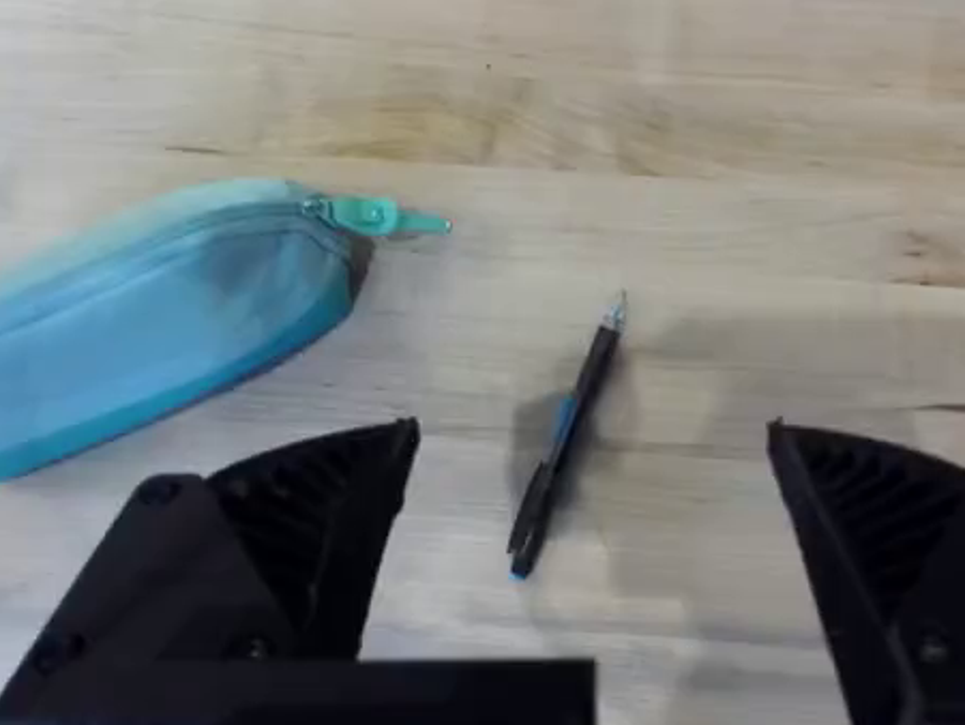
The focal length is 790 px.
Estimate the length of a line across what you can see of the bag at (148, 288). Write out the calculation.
Real span ~ 9.3 cm
Endpoints: (117, 218), (198, 400)
Span in the image = sqrt((198 - 117)**2 + (400 - 218)**2) = 199 px
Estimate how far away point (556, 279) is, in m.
0.390
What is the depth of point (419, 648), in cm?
38.9
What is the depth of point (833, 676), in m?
0.377
